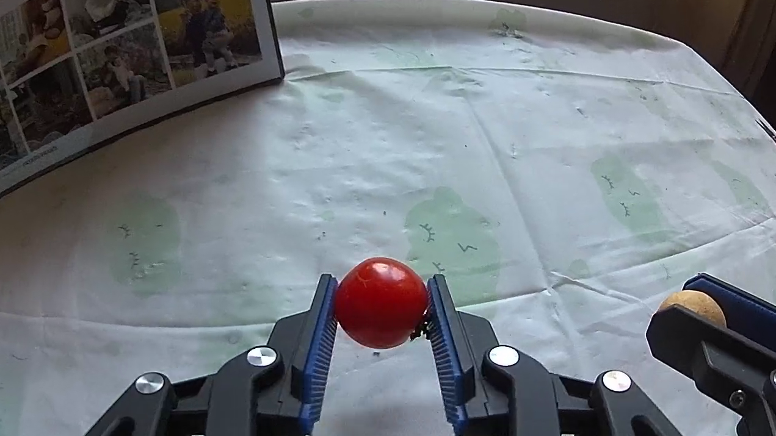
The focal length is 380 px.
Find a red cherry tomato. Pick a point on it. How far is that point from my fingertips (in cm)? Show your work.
Where the fingertips would meet: at (379, 291), depth: about 13.1 cm
Red cherry tomato: at (381, 298), depth: about 10.7 cm
Forward = object depth - fingertip depth = 10.7 - 13.1 = -2.4 cm
Right of the fingertips: about 0.1 cm
Down from the fingertips: about -0.4 cm
Straight-line distance = sqrt(forward^2 + right^2 + down^2) = sqrt((-2.4)^2 + 0.1^2 + (-0.4)^2) = 2.4 cm
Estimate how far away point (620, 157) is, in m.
0.219
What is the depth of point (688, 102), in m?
0.286
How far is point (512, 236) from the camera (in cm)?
17.5
